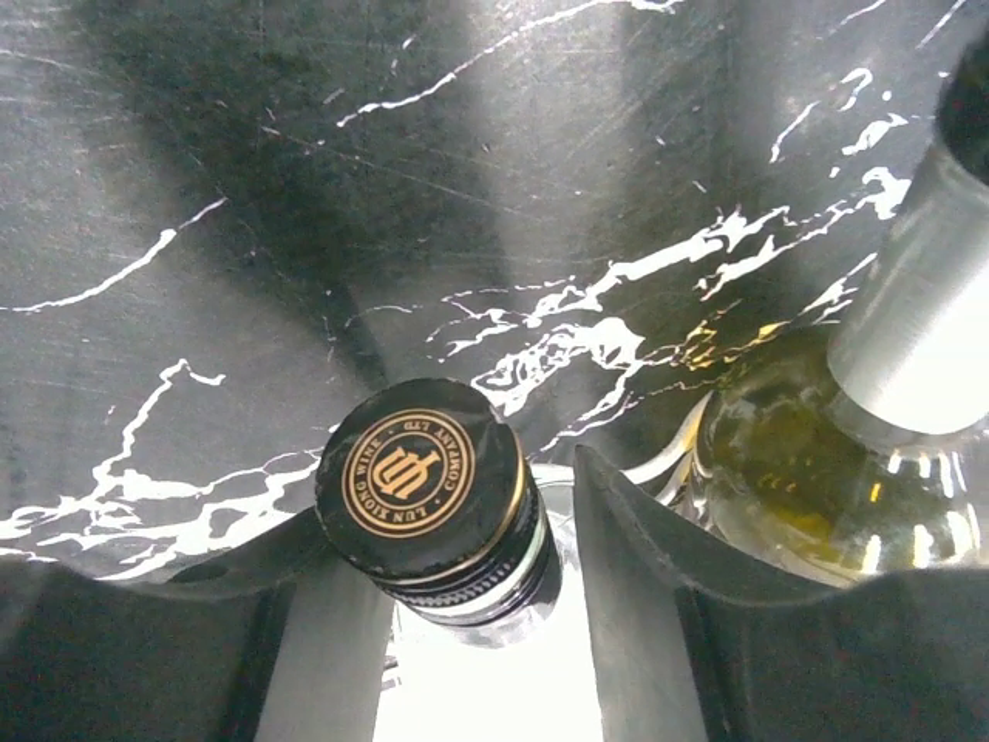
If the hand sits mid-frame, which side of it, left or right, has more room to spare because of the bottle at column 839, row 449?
Left.

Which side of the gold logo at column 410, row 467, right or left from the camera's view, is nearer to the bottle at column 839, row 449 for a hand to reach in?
Right.

